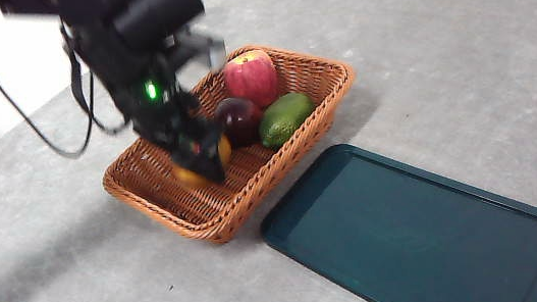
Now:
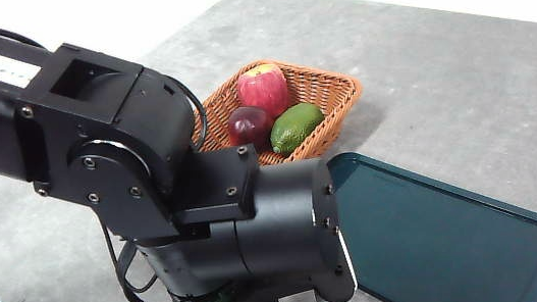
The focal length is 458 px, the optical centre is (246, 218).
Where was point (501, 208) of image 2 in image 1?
[501, 203]
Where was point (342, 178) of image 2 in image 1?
[335, 171]
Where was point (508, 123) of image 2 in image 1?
[511, 110]
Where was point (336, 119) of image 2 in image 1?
[328, 110]
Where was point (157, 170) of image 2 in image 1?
moved
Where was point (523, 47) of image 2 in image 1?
[526, 25]
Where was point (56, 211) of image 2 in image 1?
[40, 211]
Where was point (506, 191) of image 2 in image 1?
[508, 184]
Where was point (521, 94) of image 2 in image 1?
[524, 77]
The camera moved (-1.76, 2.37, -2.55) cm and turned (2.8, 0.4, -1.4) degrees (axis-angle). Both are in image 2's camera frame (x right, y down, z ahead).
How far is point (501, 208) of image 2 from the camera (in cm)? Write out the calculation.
In image 1: (501, 203)
Lens distortion: small
Corrected for the turn = (501, 203) rotated by (-2.8, -0.4, 1.4) degrees = (497, 232)
Parallax in y = 232 − 208 = 24 px
Pixels from centre = 232 − 218 = 14 px
Depth = (focal length × move down − pixels from centre × move ahead) ÷ parallax = (458 × 2.37 − 14 × (-2.55)) ÷ 24 = (1085.46 − (-35.7)) ÷ 24 = 1121.16 ÷ 24 = 46.7 cm
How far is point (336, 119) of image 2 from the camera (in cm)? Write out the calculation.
In image 1: (328, 110)
Lens distortion: small
Corrected for the turn = (328, 110) rotated by (-2.8, -0.4, 1.4) degrees = (326, 135)
Parallax in y = 135 − 119 = 16 px
Pixels from centre = 135 − 218 = -83 px
Depth = (focal length × move down − pixels from centre × move ahead) ÷ parallax = (458 × 2.37 − (-83) × (-2.55)) ÷ 16 = (1085.46 − 211.65) ÷ 16 = 873.81 ÷ 16 = 54.6 cm
